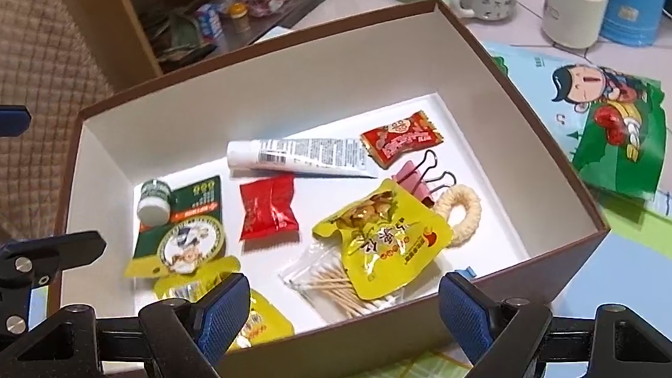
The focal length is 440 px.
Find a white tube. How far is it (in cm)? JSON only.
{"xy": [300, 156], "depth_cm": 39.9}
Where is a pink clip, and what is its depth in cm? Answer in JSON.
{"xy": [424, 174], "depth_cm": 38.3}
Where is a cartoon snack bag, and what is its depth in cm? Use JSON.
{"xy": [613, 127], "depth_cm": 32.6}
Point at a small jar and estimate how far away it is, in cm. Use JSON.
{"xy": [154, 205], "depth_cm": 37.4}
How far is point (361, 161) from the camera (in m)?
0.40
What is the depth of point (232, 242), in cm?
37.6
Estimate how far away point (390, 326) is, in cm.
22.4
